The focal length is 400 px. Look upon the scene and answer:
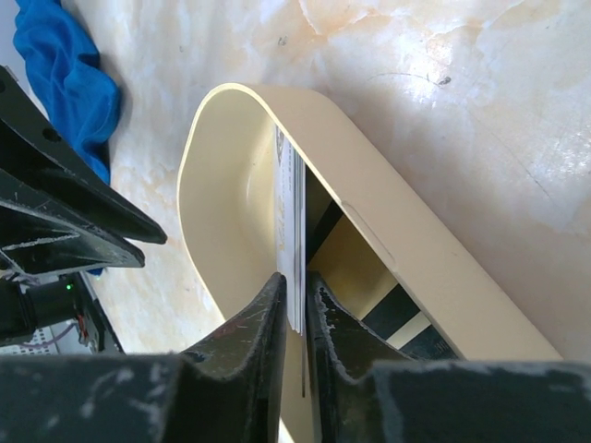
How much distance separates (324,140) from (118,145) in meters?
0.300

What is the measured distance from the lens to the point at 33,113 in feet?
0.703

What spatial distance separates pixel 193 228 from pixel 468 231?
13.0 cm

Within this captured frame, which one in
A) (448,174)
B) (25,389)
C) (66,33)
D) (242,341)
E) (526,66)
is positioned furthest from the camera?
(66,33)

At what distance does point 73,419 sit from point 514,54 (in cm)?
13.1

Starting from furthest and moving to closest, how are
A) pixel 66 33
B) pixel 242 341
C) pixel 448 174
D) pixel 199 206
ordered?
pixel 66 33 → pixel 199 206 → pixel 448 174 → pixel 242 341

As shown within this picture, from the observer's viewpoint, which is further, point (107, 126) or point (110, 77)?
point (107, 126)

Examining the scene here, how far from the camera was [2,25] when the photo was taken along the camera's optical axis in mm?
598

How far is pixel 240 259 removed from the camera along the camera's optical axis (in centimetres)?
21.0

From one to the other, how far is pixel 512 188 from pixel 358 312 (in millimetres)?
77

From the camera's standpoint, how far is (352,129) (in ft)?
0.486

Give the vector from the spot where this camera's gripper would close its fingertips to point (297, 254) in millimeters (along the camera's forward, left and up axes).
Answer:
(2, -1, 9)

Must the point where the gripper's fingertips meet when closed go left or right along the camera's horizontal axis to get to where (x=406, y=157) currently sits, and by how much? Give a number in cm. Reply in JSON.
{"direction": "right", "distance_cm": 4.1}

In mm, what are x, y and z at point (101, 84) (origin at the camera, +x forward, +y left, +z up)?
(350, 168, 119)

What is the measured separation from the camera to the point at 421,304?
0.102 metres

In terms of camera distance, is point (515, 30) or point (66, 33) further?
point (66, 33)

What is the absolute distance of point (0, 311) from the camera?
1.739 feet

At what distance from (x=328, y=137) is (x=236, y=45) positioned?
0.349 ft

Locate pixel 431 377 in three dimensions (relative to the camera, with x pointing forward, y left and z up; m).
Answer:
(0.032, -0.011, -0.013)

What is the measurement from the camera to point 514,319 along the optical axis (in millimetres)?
116

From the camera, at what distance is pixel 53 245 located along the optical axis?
0.745 feet

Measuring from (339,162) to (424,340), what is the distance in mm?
71

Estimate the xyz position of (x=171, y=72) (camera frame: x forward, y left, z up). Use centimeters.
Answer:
(27.2, 8.4, 10.1)

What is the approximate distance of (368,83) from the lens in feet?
0.503

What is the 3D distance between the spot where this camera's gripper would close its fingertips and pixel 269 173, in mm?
72

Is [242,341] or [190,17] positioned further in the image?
[190,17]

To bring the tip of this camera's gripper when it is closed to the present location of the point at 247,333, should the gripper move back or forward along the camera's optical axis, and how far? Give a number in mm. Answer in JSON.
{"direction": "back", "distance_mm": 62}
